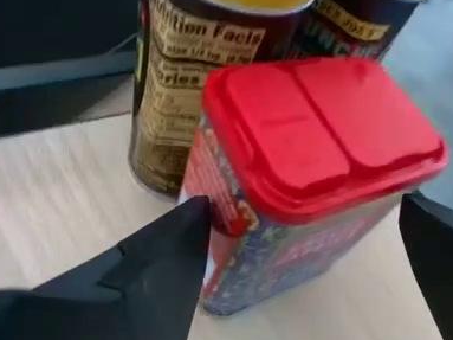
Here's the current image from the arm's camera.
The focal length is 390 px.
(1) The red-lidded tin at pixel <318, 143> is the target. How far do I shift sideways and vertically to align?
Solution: right by 1 mm, then up by 26 mm
